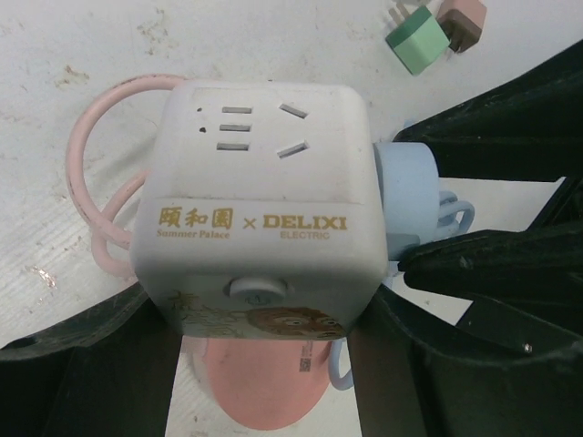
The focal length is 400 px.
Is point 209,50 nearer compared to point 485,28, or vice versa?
point 209,50

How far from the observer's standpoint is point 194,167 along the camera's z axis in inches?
3.49

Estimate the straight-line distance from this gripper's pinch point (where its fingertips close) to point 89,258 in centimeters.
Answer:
15.7

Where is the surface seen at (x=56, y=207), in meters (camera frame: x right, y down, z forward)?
(-0.150, -0.007, 0.245)

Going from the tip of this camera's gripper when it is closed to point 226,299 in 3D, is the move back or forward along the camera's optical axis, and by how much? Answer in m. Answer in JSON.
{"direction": "back", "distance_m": 0.056}

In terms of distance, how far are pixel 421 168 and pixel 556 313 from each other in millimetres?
52

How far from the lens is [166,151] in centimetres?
9.2

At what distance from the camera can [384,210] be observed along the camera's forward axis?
0.105 meters

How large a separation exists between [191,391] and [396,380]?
0.225m

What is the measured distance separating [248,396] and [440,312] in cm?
20.4

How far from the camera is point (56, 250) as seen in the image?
0.242 m

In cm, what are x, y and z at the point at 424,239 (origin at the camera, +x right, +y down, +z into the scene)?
(3.6, 0.6, 10.8)

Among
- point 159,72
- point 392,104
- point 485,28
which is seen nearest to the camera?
point 159,72

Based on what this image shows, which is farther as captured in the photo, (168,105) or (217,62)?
(217,62)

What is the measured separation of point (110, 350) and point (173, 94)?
0.215 feet

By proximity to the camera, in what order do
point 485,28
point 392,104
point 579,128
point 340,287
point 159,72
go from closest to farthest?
1. point 340,287
2. point 579,128
3. point 159,72
4. point 392,104
5. point 485,28

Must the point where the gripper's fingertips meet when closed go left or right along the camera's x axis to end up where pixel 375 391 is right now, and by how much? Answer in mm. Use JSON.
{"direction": "right", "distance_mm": 31}

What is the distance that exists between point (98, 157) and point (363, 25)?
261mm

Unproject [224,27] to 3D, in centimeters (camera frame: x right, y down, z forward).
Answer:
(-5.3, -14.9, 30.8)

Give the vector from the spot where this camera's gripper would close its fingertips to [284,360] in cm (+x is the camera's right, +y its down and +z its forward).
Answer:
(0.5, 7.7, 11.4)

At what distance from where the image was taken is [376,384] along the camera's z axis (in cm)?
9.5

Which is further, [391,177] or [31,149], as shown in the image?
[31,149]

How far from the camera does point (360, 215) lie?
8.5 centimetres

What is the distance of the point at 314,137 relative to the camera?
95mm

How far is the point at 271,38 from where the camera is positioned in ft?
1.063

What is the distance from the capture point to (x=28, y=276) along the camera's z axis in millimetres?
234

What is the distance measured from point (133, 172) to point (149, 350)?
0.190m
